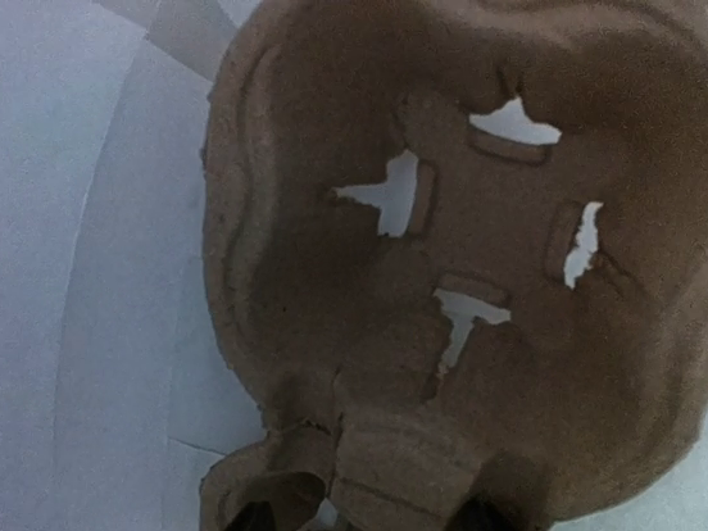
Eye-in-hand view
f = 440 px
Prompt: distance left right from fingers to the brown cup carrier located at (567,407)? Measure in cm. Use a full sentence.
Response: The lateral shift required before the jaws line up with the brown cup carrier located at (567,407) is 4 cm right.

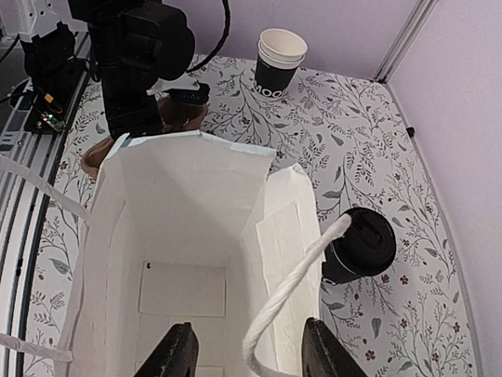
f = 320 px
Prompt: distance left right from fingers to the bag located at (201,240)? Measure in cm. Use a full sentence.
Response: The lateral shift required before the jaws line up with the bag located at (201,240) is 5 cm left.

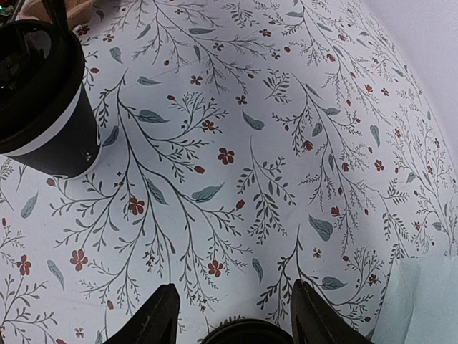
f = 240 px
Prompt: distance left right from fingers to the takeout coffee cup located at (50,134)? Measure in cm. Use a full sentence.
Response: The lateral shift required before the jaws line up with the takeout coffee cup located at (50,134) is 10 cm left.

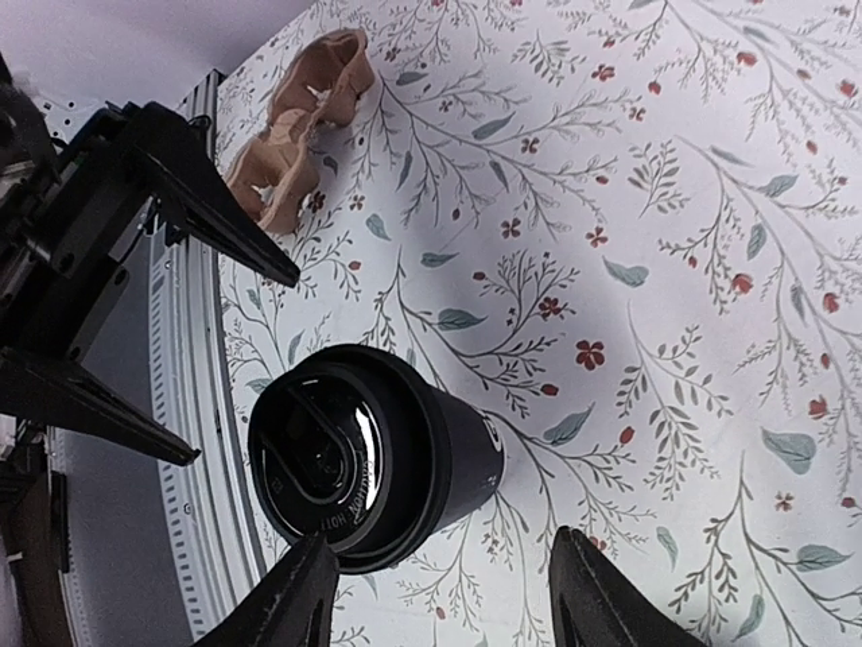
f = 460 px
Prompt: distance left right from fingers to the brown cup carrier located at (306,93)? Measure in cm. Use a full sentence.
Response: The lateral shift required before the jaws line up with the brown cup carrier located at (306,93) is 12 cm left.

